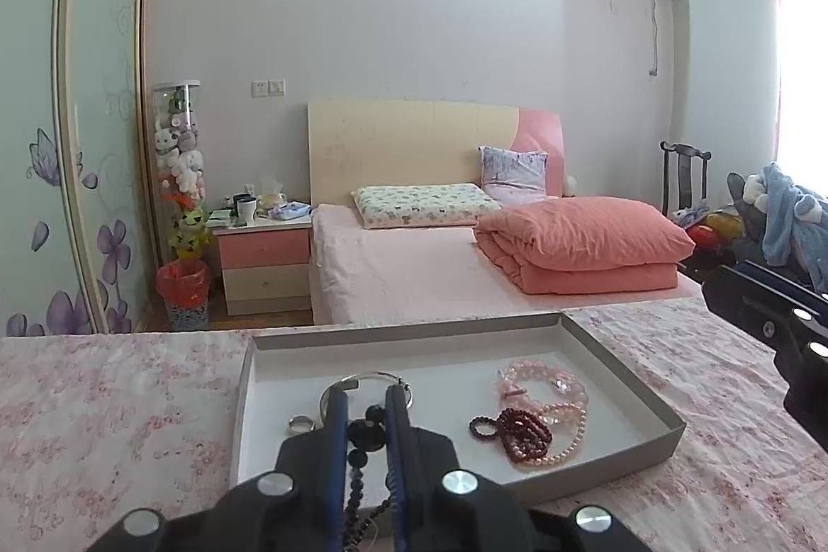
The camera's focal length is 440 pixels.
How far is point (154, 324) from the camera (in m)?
2.025
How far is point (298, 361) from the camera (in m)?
0.403
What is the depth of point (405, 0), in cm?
197.4
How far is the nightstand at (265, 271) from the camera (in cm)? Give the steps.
Physical size: about 47.2 cm
Endpoints: (261, 217), (269, 312)
Apparent size = sqrt((269 - 261)^2 + (312 - 217)^2) = 95 px
Depth = focal length * physical size / apparent size = 440 * 47.2 / 95 = 218.6 cm
